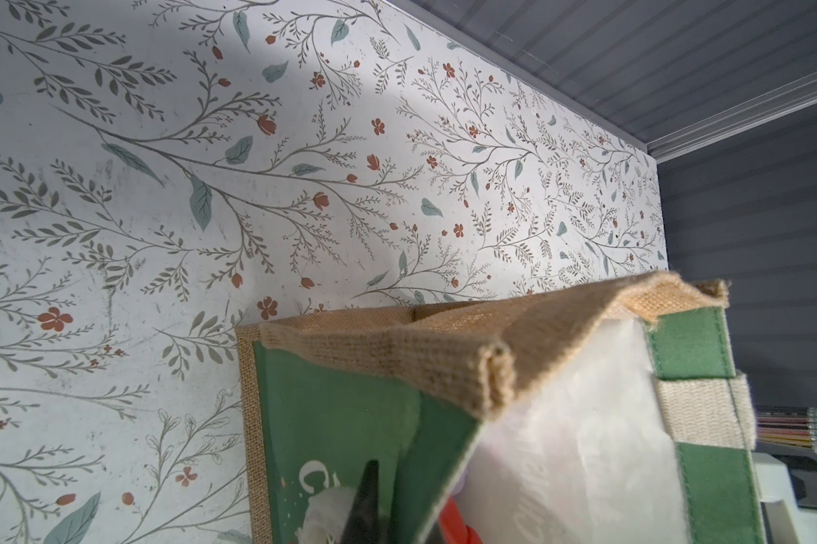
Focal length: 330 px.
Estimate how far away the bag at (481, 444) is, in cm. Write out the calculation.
Physical size: about 31.0 cm
Opposite edges: (247, 462), (754, 424)
Size in the image = sqrt((754 - 247)^2 + (462 - 424)^2) = 508 px
Depth = focal length * physical size / size in the image = 330 * 31.0 / 508 = 20.1 cm
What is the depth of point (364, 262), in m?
0.329
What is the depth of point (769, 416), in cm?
54.5
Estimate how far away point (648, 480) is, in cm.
18.8
